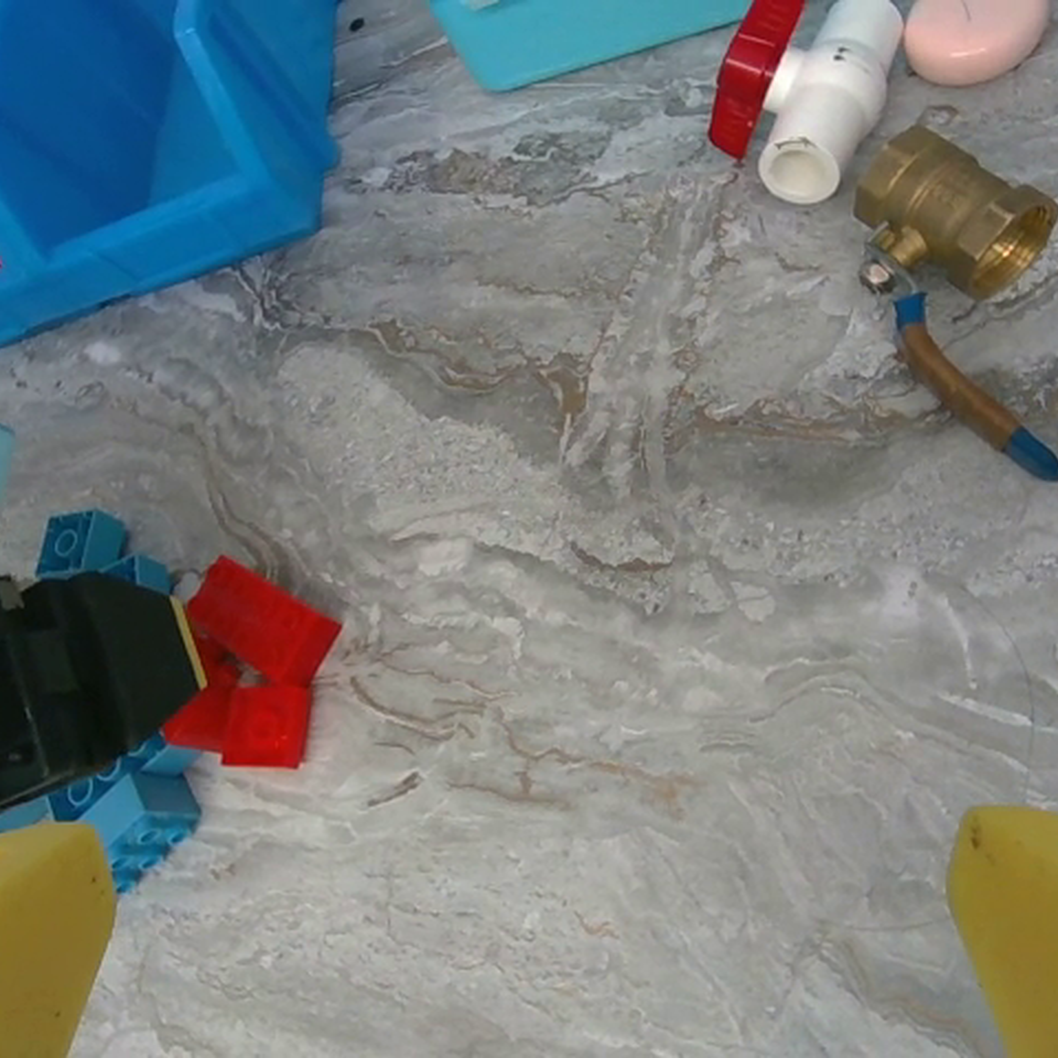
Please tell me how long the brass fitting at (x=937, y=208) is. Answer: 6.4 cm
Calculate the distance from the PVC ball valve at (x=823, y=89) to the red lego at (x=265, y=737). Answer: 32.3 cm
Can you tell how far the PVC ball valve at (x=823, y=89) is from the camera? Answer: 31.3 cm
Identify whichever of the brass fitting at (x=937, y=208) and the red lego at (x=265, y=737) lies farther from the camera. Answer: The red lego
